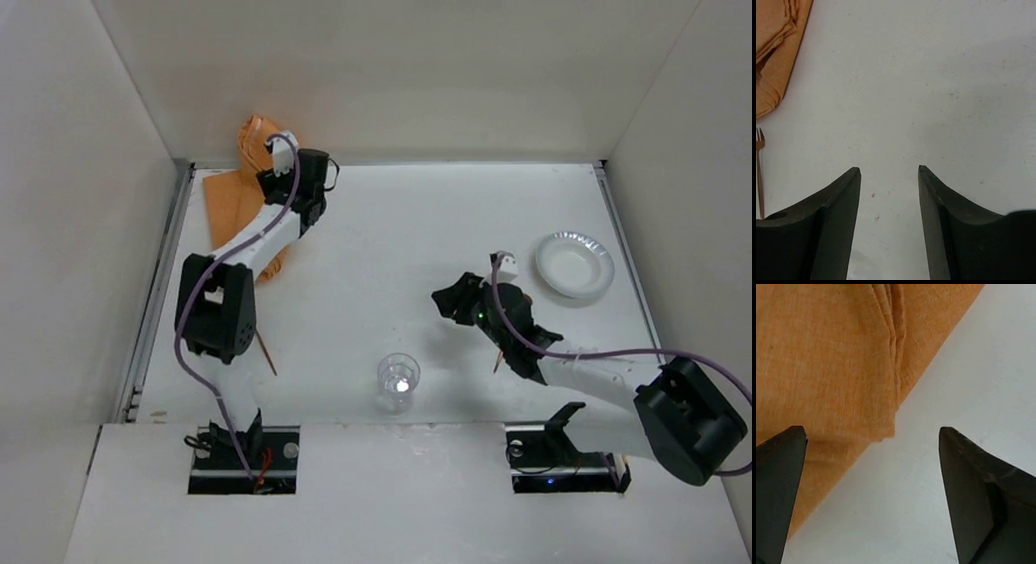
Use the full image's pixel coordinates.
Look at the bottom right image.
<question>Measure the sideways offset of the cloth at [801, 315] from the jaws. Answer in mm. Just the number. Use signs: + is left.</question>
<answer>69</answer>
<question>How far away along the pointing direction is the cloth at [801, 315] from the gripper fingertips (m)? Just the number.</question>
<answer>0.154</answer>
